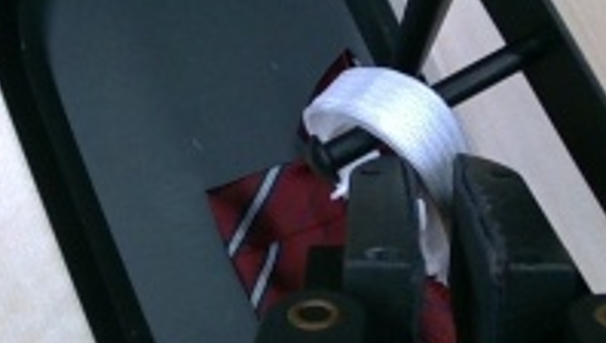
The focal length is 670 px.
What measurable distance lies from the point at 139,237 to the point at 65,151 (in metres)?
0.049

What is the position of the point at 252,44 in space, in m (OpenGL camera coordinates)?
(-0.021, 0.056, -0.295)

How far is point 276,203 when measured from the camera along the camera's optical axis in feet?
0.915

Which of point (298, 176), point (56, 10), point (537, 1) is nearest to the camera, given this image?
point (537, 1)

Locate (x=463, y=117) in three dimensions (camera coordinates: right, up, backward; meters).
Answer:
(0.072, 0.024, -0.290)

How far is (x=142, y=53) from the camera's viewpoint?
0.296 metres

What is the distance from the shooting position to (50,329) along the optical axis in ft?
0.927

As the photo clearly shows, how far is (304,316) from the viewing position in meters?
0.072

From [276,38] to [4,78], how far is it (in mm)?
117

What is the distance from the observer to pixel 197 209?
28.6 centimetres

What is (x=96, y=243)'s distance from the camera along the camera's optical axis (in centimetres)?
28.6

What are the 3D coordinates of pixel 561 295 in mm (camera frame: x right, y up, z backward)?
(28, -13, -70)

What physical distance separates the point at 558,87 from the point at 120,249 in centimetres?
21.9

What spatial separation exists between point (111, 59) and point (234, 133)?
0.063m

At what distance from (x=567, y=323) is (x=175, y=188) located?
0.771ft

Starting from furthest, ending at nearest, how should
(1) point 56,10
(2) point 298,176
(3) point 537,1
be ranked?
(1) point 56,10 → (2) point 298,176 → (3) point 537,1

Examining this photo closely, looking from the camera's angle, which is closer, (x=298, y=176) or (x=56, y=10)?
(x=298, y=176)

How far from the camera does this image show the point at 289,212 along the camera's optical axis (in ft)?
0.913

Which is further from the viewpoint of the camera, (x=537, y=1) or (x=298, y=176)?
(x=298, y=176)

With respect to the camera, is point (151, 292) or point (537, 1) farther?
point (151, 292)

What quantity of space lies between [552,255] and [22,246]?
0.260 metres

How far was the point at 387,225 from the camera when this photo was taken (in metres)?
0.083

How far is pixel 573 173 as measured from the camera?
284mm
